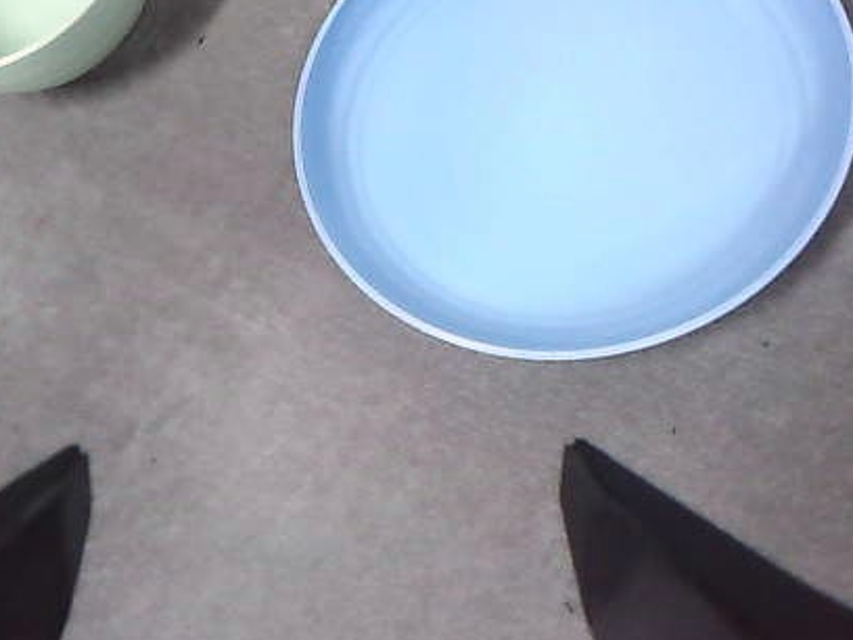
Q1. What is the forward (approach-axis) distance from the jaw tips to the green bowl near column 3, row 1?
A: 0.22 m
B: 0.13 m
C: 0.08 m
D: 0.38 m
A1. D

Q2. What lateral offset separates the blue plate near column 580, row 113 from the gripper's fingertips?
A: right: 0.10 m
B: left: 0.10 m
A2. A

Q3. Lateral shift needed to align the end effector with the green bowl?
A: right: 0.16 m
B: left: 0.16 m
A3. B

